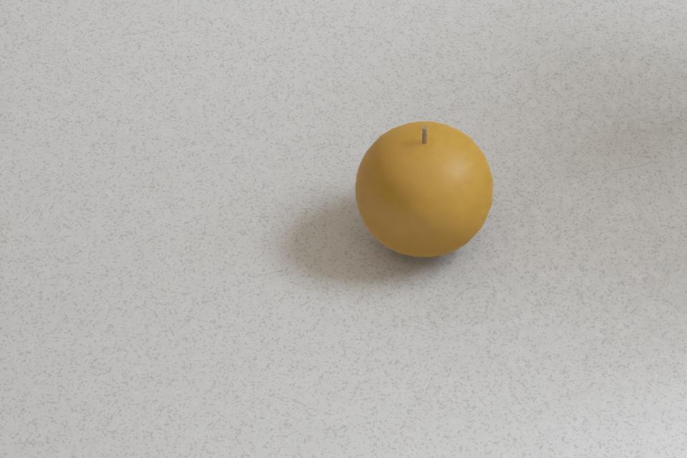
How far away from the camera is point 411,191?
124.5cm

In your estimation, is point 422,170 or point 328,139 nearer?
point 422,170

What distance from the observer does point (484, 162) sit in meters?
1.27

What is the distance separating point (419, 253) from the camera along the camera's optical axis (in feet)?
4.16

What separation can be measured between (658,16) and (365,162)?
0.796 ft

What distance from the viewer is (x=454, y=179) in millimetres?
1248

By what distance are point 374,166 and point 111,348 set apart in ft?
0.52

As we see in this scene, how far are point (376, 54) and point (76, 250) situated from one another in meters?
0.22

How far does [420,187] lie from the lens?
124.5 cm

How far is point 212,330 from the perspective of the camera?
1.26m

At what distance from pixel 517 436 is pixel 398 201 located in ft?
0.44

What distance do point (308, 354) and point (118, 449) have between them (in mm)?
108

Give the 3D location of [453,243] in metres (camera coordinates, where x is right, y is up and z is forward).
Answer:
(0.055, -0.007, 1.263)

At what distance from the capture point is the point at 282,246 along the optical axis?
1.30 m

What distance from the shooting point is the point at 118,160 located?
4.411 ft

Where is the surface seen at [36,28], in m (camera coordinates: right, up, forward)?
(-0.173, 0.112, 1.423)

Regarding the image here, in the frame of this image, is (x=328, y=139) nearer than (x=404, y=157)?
No

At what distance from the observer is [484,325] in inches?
49.42

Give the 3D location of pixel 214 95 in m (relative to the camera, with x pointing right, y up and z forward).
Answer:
(-0.070, 0.073, 1.380)

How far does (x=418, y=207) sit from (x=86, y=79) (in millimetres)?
241
